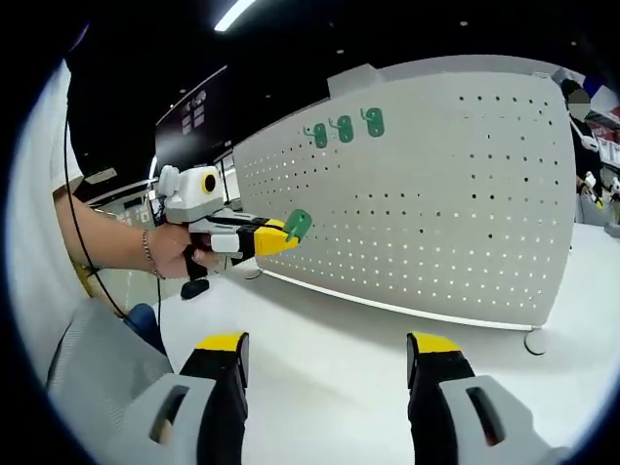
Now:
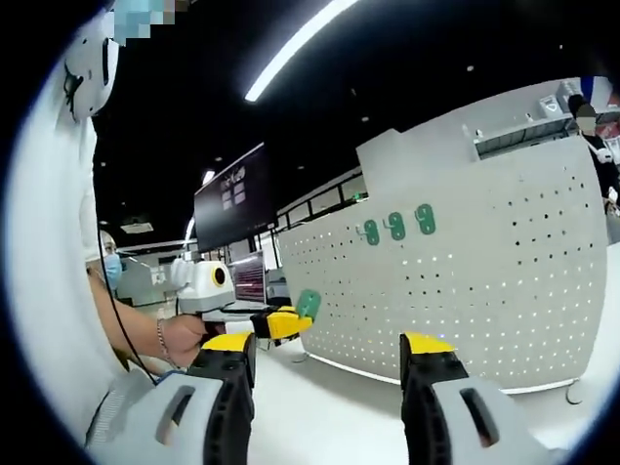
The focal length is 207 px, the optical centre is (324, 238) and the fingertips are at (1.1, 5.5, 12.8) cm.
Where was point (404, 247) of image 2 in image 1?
[352, 151]
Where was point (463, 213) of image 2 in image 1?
[414, 120]
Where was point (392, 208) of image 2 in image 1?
[342, 112]
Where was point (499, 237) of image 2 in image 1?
[452, 151]
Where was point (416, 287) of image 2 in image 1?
[364, 206]
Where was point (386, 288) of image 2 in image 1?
[334, 204]
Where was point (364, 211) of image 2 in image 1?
[314, 115]
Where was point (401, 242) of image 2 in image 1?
[349, 145]
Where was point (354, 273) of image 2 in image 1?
[303, 178]
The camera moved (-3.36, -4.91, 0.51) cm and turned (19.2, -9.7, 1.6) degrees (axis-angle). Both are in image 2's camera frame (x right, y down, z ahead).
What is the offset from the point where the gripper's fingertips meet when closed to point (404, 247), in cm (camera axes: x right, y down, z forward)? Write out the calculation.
In image 1: (352, 151)
Lens distortion: too large to triangulate
Estimated depth ≈ 30.9 cm
Right of the camera ≈ 12.7 cm
Down from the camera ≈ 1.5 cm
From the fingertips = (right, down, depth) − fingertips = (12.7, 1.5, 30.9) − (1.1, 5.5, 12.8) = (11.6, -4.0, 18.1) cm
Between the fingers? no
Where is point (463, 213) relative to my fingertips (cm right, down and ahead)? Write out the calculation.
In image 1: (414, 120)
Lens distortion: too large to triangulate
Estimated depth ≈ 23.5 cm
Right of the camera ≈ 19.0 cm
Down from the camera ≈ -3.4 cm
From the fingertips = (right, down, depth) − fingertips = (19.0, -3.4, 23.5) − (1.1, 5.5, 12.8) = (17.9, -8.9, 10.7) cm
Between the fingers? no
